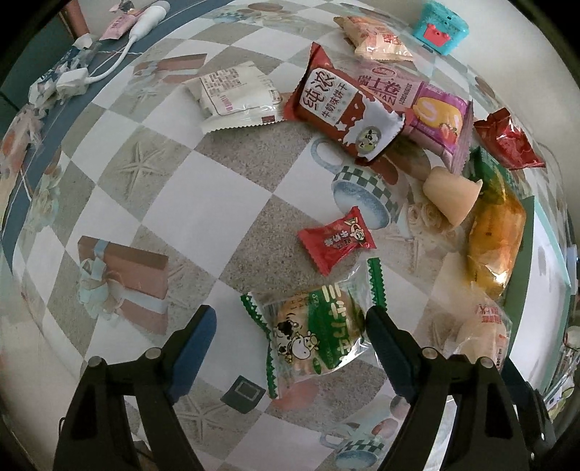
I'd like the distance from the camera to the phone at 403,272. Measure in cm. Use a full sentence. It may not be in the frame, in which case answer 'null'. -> null
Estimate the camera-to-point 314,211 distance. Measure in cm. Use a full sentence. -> Seen from the camera, point 314,211 lies at a depth of 13.7 centimetres.
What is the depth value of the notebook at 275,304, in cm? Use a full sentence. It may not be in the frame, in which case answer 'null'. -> null
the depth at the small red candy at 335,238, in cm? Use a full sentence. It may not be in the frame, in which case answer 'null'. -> The small red candy at 335,238 sits 12.2 centimetres from the camera.
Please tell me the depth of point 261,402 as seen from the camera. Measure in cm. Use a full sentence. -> Point 261,402 appears at a camera distance of 11.7 centimetres.
